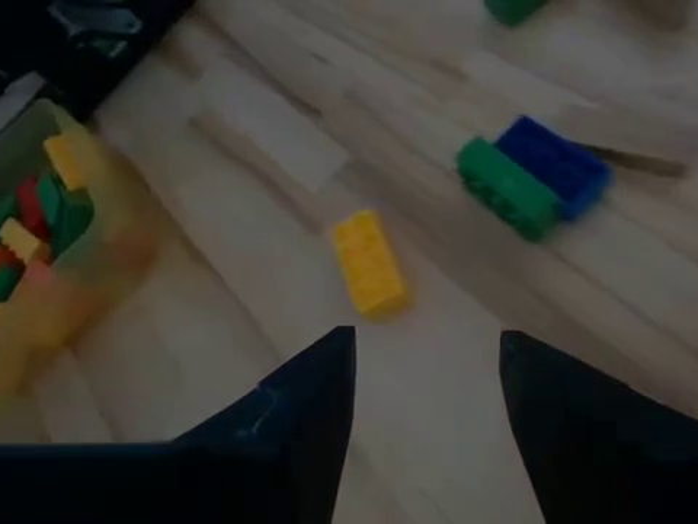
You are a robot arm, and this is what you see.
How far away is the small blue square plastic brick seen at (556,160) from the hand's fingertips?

approx 192 mm

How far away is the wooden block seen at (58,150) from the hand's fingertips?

approx 440 mm

